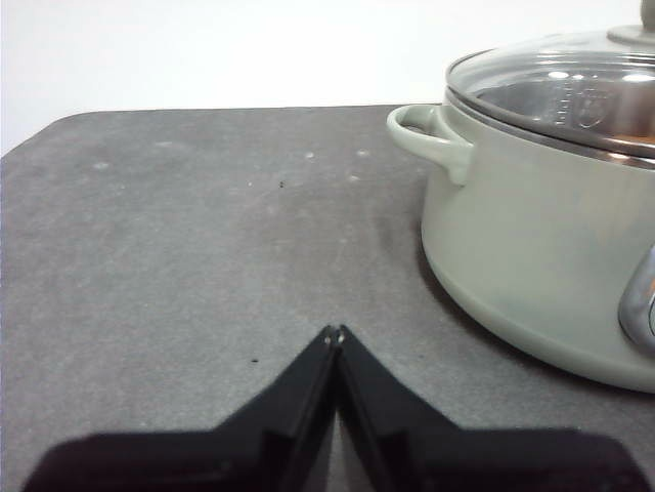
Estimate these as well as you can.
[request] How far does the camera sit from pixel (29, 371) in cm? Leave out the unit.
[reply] 27.4
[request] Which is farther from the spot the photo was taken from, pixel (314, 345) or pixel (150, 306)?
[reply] pixel (150, 306)
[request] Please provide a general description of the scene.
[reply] A pale green cooking pot with a transparent lid and a loop-shaped side handle stands on the right side of a dark grey surface. The rest of the surface is largely empty, and a plain white background is visible behind it. The dark jaws of a gripper appear at the bottom of the view.
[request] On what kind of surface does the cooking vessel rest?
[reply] A flat, dark grey tabletop.
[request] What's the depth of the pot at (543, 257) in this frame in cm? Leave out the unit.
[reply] 22.5
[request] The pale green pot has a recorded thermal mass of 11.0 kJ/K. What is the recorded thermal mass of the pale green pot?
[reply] The recorded thermal mass of the pale green pot is 11.0 kJ/K.
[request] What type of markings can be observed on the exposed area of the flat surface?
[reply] Small dark specks and pale smudges.
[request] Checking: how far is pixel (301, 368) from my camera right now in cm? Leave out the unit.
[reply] 10.2
